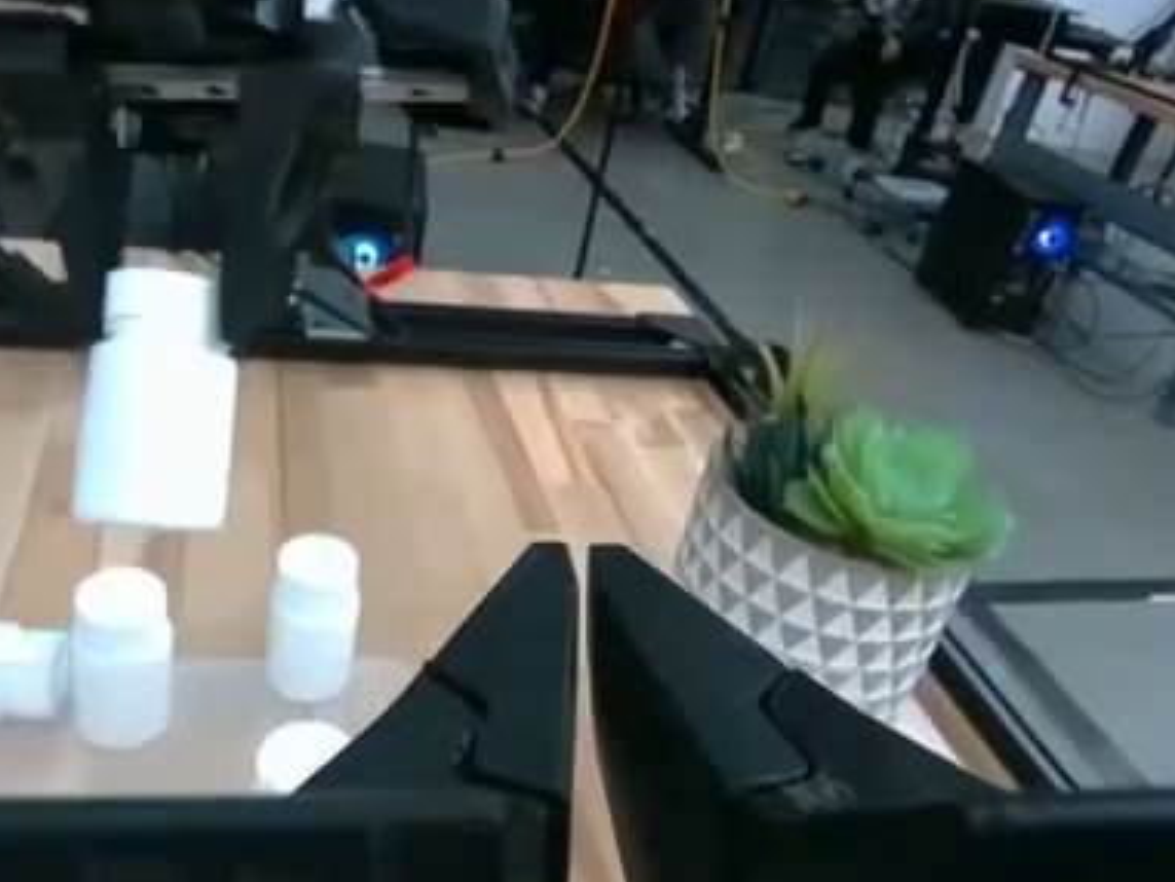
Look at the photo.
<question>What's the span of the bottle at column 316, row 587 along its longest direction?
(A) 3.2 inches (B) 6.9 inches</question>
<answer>A</answer>
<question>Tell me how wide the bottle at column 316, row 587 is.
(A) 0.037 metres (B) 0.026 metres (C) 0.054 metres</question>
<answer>A</answer>
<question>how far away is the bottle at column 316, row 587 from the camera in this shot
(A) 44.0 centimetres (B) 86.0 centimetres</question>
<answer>A</answer>
